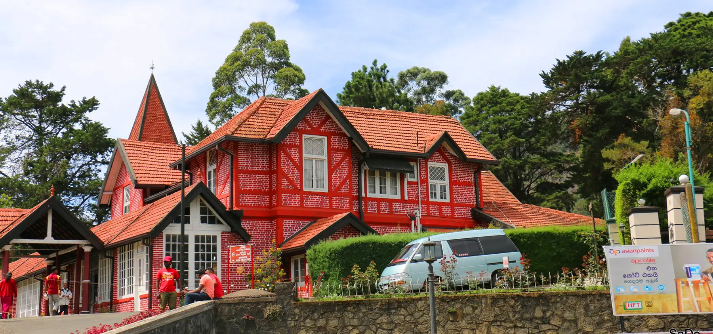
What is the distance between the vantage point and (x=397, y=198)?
31.2 meters

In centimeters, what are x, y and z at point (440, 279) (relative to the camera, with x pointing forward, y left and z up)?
(2042, -204, -275)

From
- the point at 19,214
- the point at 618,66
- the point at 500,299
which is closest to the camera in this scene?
the point at 500,299

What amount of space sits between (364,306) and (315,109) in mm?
12085

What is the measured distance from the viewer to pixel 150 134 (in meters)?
41.4

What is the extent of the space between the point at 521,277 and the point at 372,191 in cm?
1186

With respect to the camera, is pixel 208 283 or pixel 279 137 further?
pixel 279 137

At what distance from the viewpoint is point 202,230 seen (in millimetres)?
27172

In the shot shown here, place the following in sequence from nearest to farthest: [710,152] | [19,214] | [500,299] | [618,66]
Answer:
[500,299] → [19,214] → [710,152] → [618,66]

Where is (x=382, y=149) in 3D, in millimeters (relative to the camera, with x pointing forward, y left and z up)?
(30641, -932, 643)

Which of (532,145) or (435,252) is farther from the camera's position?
(532,145)

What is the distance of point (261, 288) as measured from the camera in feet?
78.7

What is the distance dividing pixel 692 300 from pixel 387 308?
638cm

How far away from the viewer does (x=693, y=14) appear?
52.5 m

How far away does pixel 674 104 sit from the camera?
1550 inches

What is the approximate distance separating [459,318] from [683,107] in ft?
83.9

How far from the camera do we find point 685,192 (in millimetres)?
22094

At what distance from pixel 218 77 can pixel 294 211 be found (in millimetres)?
29927

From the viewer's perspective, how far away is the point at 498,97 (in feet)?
177

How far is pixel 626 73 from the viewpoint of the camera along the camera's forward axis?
43.8 m

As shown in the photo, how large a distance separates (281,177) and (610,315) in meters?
13.2

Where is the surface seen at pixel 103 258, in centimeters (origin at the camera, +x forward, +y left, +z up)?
(2938, 885, -321)

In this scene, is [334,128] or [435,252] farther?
[334,128]
